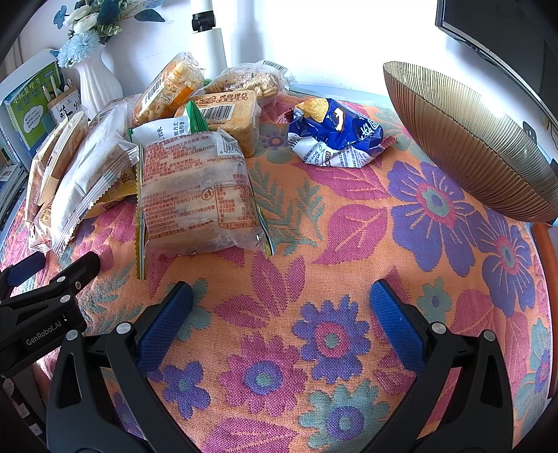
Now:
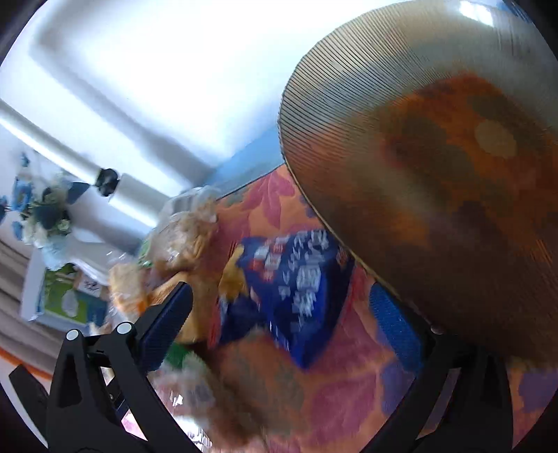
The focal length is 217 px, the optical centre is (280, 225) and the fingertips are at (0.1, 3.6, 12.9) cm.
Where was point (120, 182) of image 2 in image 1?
[215, 29]
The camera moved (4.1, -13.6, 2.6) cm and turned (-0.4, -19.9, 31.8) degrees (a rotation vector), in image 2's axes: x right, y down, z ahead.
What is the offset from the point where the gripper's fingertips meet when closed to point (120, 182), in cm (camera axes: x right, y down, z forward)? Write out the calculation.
In image 1: (215, 29)
Lens distortion: too large to triangulate
Depth ≈ 18.5 cm
Right of the camera ≈ -17.5 cm
Down from the camera ≈ -4.7 cm
Offset = (right, down, depth) − fingertips = (-17.5, -4.7, 18.5) − (0.1, 3.6, 12.9) = (-17.6, -8.3, 5.6) cm
Would the fingertips close on that exact spot? no
